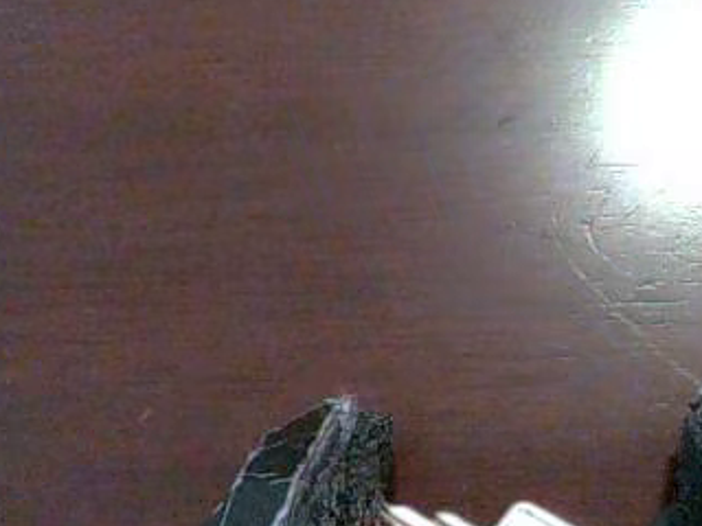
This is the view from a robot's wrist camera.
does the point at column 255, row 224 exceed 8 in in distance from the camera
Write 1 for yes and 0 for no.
0

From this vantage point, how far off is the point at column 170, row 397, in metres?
I'd estimate 0.126 m.

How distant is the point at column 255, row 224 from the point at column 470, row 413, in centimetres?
It's about 4.2 cm.

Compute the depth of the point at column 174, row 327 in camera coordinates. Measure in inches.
Somewhere near 5.1 in.

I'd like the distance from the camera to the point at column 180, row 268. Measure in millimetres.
Somewhere near 133 mm.

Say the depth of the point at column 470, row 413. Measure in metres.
It's 0.116 m away.

